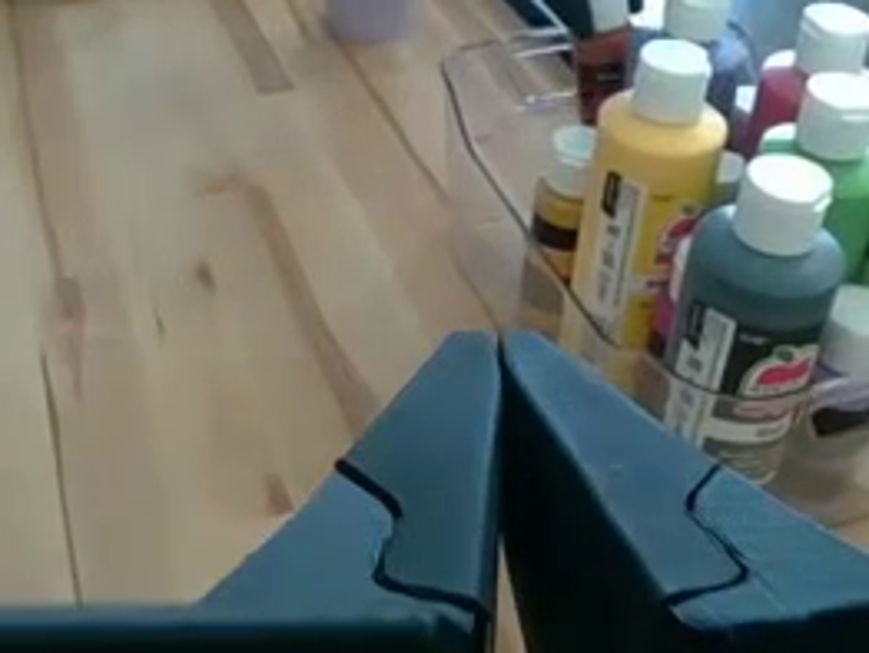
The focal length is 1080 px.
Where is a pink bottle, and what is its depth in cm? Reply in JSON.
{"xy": [834, 34], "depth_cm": 42.0}
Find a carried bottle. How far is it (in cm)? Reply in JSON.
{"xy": [767, 263], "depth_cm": 34.1}
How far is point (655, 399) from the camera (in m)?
0.42
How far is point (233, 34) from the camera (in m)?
0.75
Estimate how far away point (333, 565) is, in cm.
6.2
